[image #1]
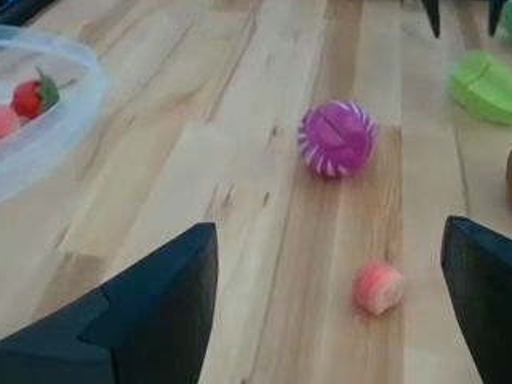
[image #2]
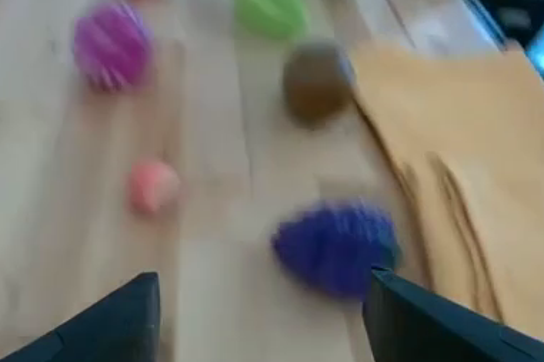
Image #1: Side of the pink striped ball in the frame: right.
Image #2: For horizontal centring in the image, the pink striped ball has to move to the right.
